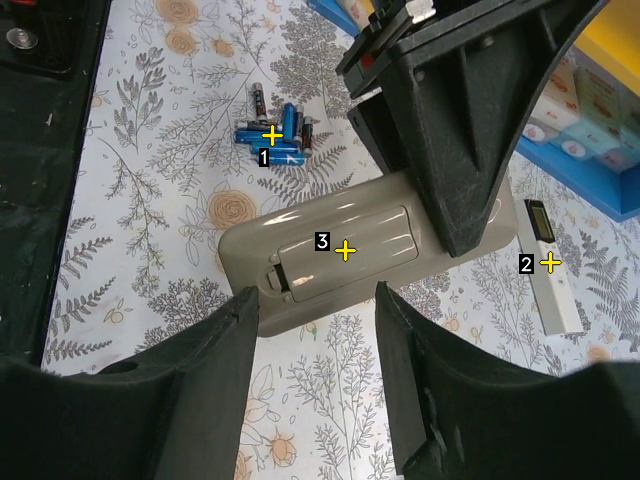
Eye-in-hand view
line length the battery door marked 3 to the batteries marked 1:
0.225 m
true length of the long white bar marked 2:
0.150 m
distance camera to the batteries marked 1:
0.353 m
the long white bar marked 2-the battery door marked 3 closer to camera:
the battery door
